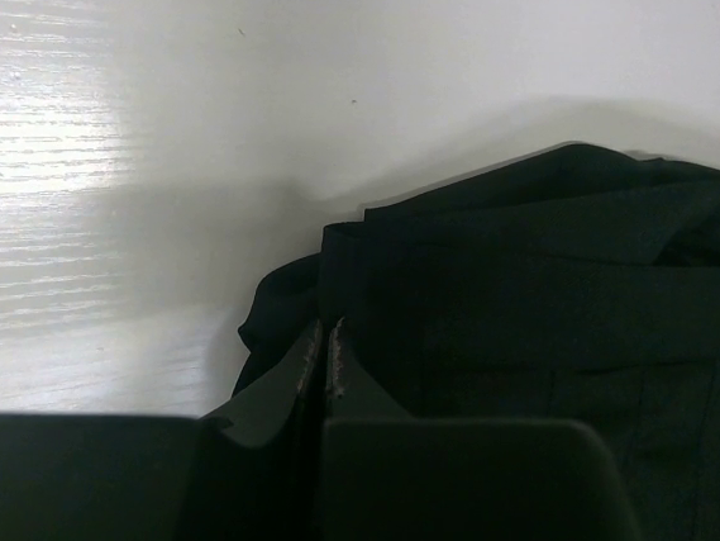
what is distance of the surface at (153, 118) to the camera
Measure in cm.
13.6 centimetres.
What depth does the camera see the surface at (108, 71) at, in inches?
5.1 inches.
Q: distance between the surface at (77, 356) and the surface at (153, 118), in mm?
75 millimetres.
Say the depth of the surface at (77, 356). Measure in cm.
14.8 centimetres.
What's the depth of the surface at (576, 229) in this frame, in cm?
17.6 centimetres.
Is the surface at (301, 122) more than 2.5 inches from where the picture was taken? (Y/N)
Y.
